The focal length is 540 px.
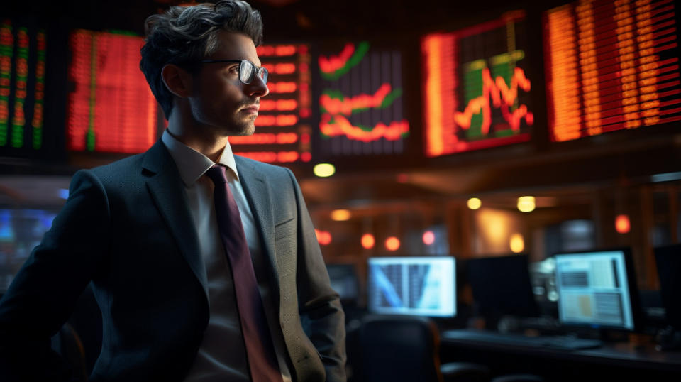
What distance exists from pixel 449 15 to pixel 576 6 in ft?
3.60

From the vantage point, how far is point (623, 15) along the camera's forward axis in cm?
295

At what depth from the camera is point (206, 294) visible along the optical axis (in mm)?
962

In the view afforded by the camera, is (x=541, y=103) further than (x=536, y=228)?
No

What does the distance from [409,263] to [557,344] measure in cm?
134

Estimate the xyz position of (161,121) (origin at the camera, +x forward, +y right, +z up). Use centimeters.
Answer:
(361, -120, 46)

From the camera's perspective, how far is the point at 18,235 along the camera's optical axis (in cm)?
368

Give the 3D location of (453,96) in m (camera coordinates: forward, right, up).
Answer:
(3.63, 0.76, 0.63)

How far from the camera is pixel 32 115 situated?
322 cm

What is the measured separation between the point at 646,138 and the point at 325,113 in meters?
1.97

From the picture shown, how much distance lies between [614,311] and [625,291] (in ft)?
0.45

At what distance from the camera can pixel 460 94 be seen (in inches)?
142

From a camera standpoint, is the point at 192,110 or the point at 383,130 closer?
the point at 192,110

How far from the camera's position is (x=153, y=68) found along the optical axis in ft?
3.89

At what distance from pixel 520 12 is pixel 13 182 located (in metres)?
3.46

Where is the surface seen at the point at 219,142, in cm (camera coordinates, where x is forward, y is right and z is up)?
(117, -26, 11)

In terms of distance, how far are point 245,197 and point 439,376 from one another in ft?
6.23

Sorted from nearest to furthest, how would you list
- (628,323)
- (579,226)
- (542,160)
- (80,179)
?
1. (80,179)
2. (628,323)
3. (542,160)
4. (579,226)

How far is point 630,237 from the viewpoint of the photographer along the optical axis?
345 cm

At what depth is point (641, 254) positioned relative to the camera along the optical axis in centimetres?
344

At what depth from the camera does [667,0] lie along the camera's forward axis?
2.77 metres

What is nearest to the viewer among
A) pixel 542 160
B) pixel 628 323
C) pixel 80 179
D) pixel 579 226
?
pixel 80 179

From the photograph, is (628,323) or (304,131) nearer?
(628,323)
